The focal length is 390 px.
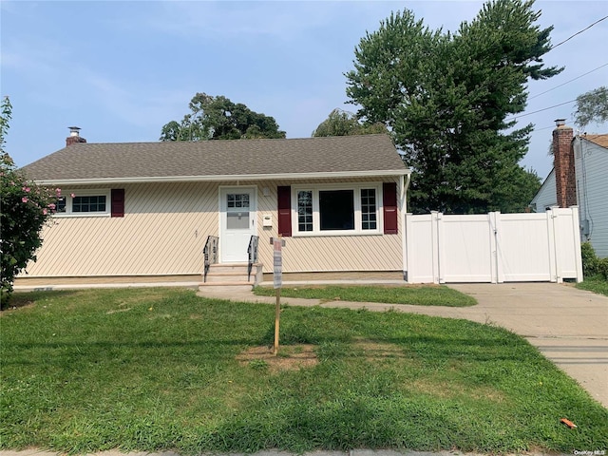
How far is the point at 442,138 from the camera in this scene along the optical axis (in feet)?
64.3

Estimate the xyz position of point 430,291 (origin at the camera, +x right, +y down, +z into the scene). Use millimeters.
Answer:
(2834, 1412, 8766)

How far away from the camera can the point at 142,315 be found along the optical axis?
6.50m

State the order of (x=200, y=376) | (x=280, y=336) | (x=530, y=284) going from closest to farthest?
1. (x=200, y=376)
2. (x=280, y=336)
3. (x=530, y=284)

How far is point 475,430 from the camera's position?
9.76 ft

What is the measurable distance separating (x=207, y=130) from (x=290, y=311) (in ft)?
103

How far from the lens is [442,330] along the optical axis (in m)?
5.49

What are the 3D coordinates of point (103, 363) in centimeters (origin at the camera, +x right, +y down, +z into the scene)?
(-224, 151, 437)

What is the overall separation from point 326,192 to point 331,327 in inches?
227

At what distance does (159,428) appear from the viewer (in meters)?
3.06

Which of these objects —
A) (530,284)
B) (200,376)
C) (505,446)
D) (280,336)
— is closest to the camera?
(505,446)

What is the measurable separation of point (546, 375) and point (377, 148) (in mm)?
9234

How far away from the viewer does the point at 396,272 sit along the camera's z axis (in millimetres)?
10648

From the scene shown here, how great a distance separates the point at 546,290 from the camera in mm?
9023

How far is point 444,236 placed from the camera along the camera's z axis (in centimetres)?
1012

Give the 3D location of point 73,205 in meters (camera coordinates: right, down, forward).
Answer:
(-6.47, -0.63, 11.02)

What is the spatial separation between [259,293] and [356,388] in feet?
17.0

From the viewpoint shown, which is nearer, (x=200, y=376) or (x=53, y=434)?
(x=53, y=434)

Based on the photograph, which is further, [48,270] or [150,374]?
[48,270]

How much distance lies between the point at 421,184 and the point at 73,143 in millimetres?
16079

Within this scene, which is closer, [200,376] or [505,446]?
[505,446]

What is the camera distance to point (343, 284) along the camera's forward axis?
9945mm

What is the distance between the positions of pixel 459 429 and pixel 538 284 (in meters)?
8.36
